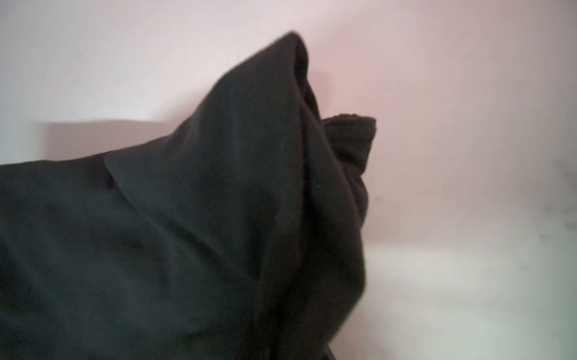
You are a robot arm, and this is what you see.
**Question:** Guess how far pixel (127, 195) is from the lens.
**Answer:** 0.116 metres

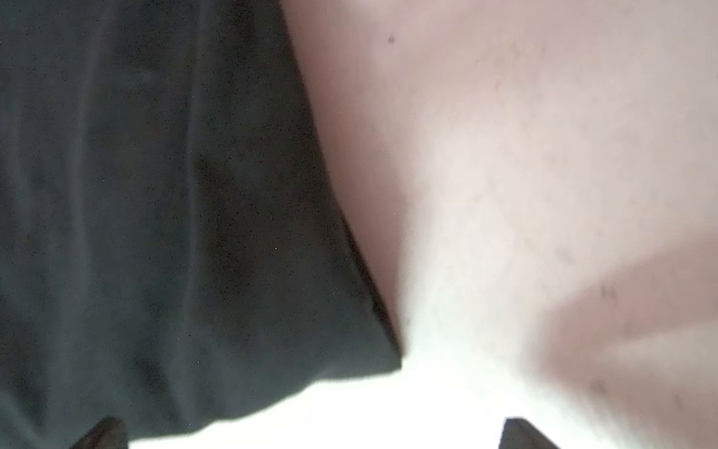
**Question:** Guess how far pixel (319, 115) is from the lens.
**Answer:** 0.137 metres

